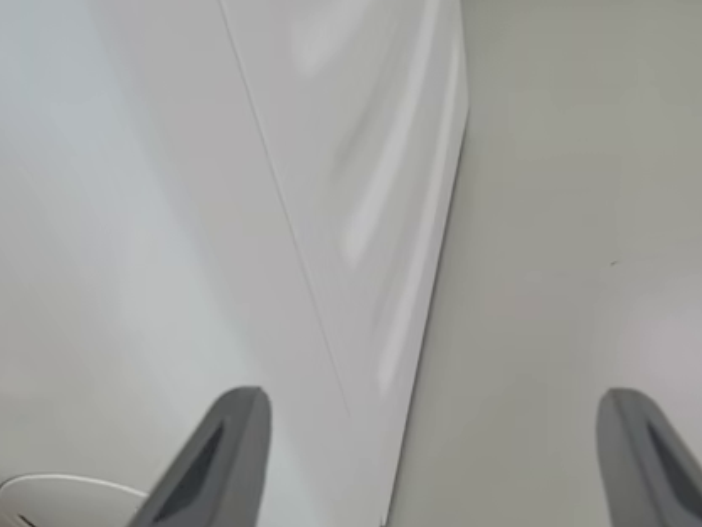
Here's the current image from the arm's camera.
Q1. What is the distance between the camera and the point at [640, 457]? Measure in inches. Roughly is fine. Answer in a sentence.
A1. Measured from the camera, the point at [640, 457] is 4 in away.

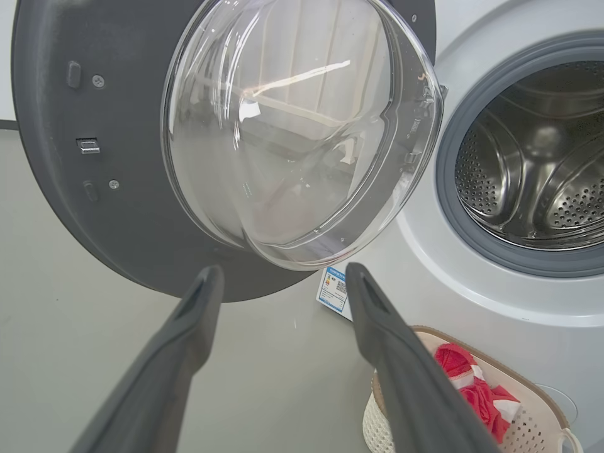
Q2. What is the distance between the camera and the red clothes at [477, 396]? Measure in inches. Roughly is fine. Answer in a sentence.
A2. Measured from the camera, the red clothes at [477, 396] is 20 in away.

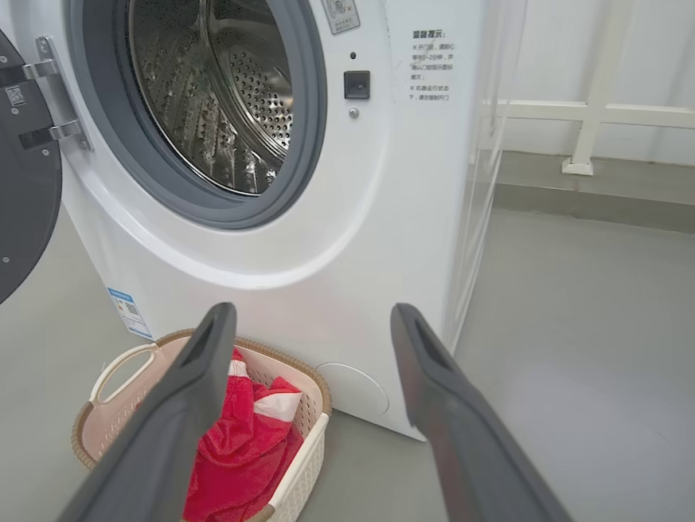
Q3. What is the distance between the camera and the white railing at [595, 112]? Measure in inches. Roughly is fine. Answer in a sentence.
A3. Measured from the camera, the white railing at [595, 112] is 44 in away.

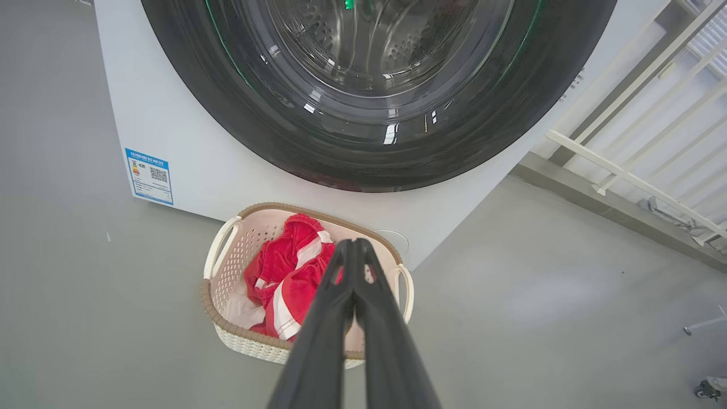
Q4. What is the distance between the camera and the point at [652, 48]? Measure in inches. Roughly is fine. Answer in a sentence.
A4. Measured from the camera, the point at [652, 48] is 45 in away.

